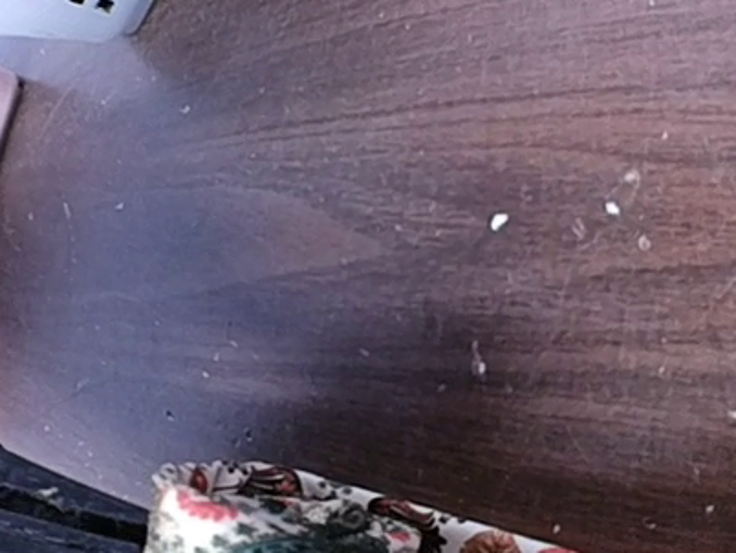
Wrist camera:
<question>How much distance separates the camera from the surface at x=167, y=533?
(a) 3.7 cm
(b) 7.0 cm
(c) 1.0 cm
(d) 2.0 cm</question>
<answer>b</answer>
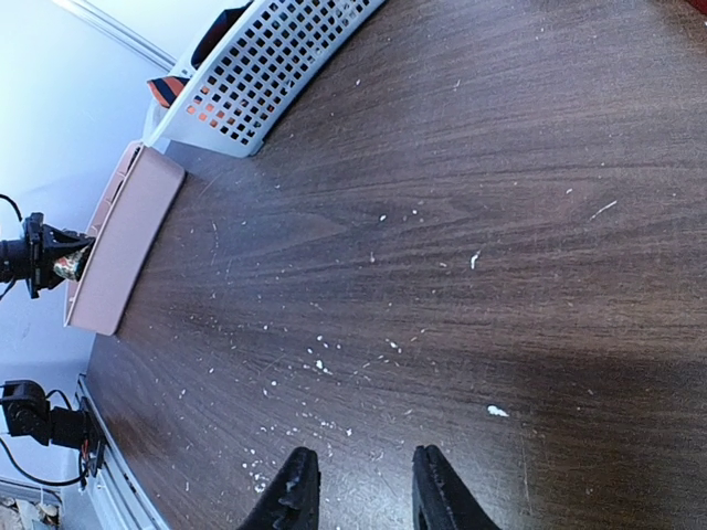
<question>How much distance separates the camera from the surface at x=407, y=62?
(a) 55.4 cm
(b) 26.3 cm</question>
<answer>b</answer>
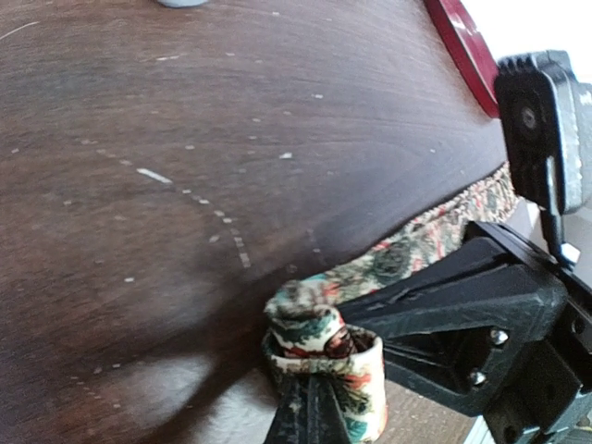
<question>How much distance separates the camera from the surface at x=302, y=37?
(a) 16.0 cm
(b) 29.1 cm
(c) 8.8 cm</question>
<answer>a</answer>
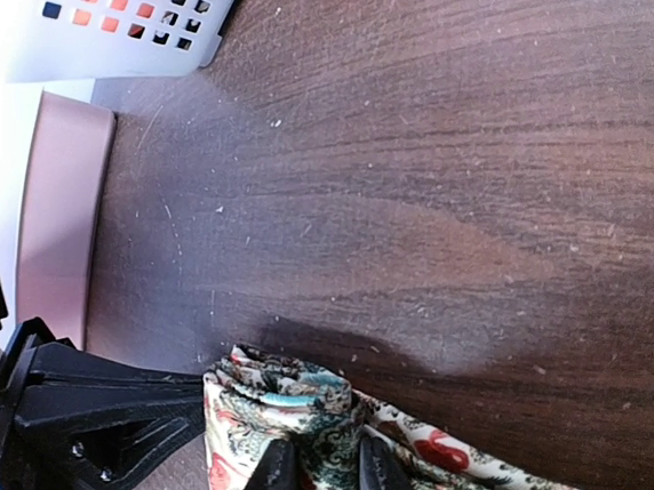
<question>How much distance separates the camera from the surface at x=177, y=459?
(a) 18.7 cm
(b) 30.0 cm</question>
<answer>a</answer>
